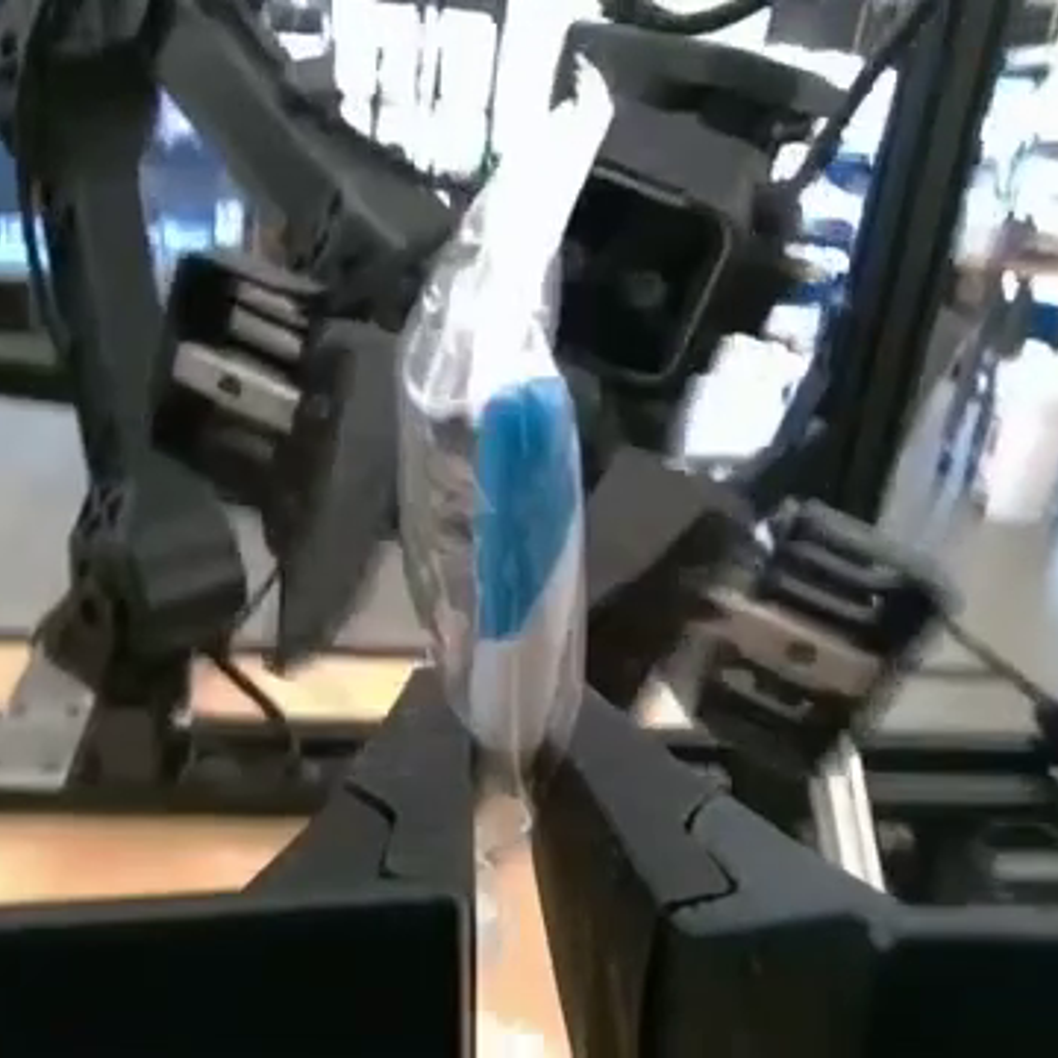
Compared with panning left, does panning the camera right carry more or less chance of the white bin at (x=1044, y=386) blocking the middle of the view?
More.
If a slot were cut just big enough for the white bin at (x=1044, y=386) to pass through lying flat, could the blue accent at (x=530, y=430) also pass through it?
Yes.
If told to leave out the narrower object, which of the blue accent or the white bin at (x=1044, y=386) would you keep?
The white bin.
